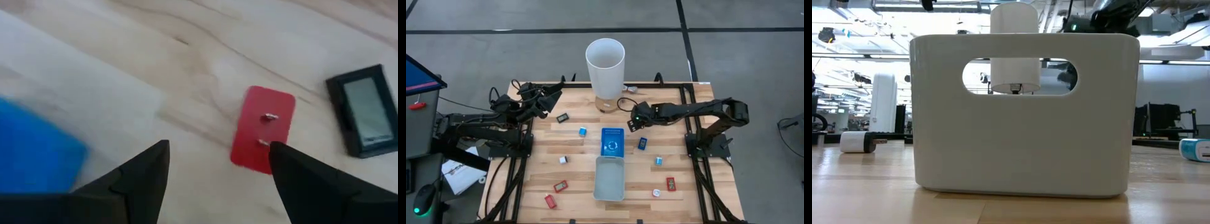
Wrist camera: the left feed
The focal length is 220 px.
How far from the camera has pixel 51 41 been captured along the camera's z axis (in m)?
0.199

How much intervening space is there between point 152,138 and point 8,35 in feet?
0.547

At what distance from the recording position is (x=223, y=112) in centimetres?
18.1

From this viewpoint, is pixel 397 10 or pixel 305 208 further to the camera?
pixel 397 10

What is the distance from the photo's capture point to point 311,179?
2.83 inches

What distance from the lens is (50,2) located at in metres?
0.202

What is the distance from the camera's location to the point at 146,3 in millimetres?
195

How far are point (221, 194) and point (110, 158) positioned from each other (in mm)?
96

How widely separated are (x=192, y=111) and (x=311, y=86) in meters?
0.099

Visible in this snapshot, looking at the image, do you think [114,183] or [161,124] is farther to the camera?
[161,124]

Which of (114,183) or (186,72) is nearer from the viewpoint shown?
(114,183)

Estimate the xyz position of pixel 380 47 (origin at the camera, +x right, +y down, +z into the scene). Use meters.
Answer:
(0.147, -0.052, 0.176)

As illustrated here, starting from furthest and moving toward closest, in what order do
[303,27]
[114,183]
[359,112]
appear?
[303,27] → [359,112] → [114,183]

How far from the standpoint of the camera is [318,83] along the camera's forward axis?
0.582 ft

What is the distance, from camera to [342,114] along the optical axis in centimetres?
16.4

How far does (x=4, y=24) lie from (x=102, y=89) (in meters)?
0.116

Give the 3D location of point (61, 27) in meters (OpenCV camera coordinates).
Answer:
(-0.126, -0.077, 0.199)

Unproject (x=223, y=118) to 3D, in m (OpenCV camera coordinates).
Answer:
(0.021, 0.006, 0.181)

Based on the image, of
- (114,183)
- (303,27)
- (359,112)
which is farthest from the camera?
(303,27)

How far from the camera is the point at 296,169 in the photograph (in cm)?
8.0

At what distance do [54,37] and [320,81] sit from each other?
23.5cm

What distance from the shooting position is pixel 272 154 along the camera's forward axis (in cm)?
10.2

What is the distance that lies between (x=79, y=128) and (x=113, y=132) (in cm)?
3.1
